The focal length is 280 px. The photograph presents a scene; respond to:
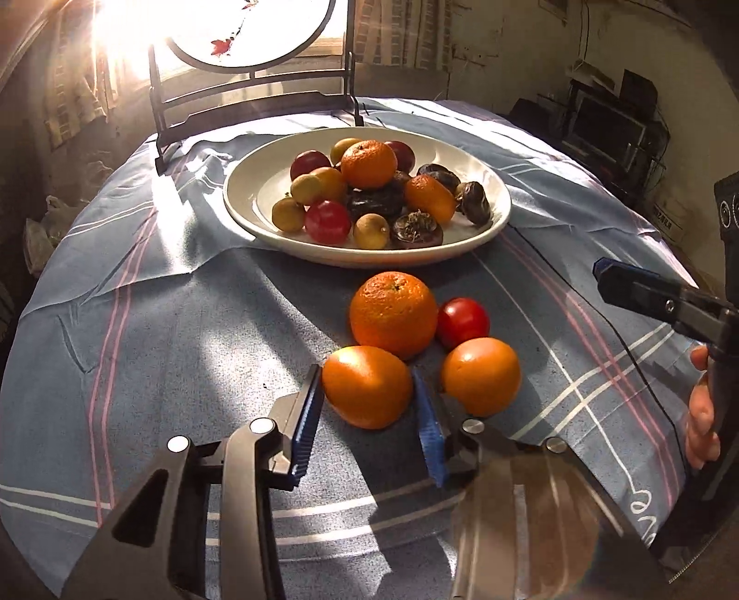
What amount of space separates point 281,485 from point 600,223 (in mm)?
429

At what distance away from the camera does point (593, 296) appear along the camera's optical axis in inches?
7.35

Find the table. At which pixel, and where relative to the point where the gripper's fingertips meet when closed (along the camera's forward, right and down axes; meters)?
(185,333), offset (0.020, -0.112, -0.016)

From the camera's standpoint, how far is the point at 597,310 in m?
0.174

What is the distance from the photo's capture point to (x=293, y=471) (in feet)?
0.215

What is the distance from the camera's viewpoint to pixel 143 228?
0.219 metres

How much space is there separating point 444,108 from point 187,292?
76.0 centimetres

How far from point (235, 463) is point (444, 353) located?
0.117m

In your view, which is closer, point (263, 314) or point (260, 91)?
point (263, 314)

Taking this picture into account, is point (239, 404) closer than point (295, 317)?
Yes

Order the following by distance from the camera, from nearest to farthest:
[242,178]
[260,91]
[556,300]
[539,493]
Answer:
[539,493] < [556,300] < [242,178] < [260,91]

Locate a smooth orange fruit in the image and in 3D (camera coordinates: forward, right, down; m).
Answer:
[367,386], at (0.103, 0.000, 0.031)

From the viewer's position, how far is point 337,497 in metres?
0.102

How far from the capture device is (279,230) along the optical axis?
20.1 centimetres

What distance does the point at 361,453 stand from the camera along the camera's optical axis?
117 millimetres

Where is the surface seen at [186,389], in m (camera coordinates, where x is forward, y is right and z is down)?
(0.127, -0.098, 0.047)

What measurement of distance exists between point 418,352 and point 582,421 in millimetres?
112

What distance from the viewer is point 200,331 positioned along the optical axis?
15.2cm

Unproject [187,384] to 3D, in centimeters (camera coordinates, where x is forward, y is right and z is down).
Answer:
(13.0, -9.9, 4.5)
